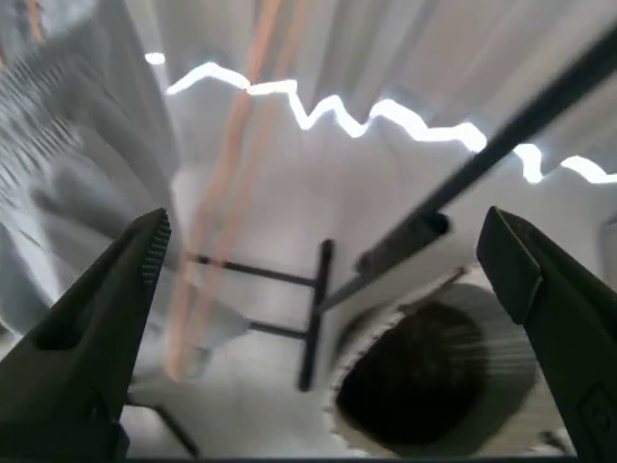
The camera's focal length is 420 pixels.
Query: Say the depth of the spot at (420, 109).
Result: 132.1 centimeters
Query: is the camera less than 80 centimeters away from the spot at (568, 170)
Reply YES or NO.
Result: NO
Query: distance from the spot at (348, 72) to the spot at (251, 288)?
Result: 67.5 centimeters
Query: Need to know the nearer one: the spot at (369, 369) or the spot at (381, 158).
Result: the spot at (369, 369)
